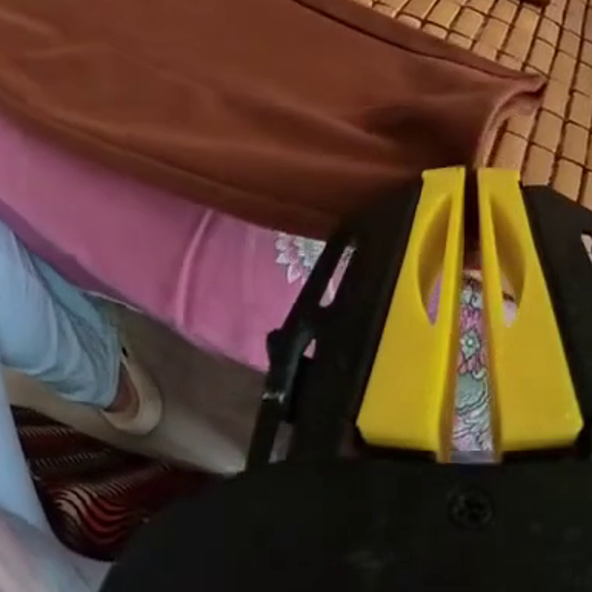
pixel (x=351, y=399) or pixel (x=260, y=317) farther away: pixel (x=260, y=317)
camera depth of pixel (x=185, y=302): 0.304 meters
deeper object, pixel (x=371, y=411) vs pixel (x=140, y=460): pixel (x=140, y=460)
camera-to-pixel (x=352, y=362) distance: 0.076 meters
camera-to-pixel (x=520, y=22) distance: 0.317 meters
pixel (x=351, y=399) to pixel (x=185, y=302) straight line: 0.247 meters
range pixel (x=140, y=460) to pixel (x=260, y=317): 0.550 meters
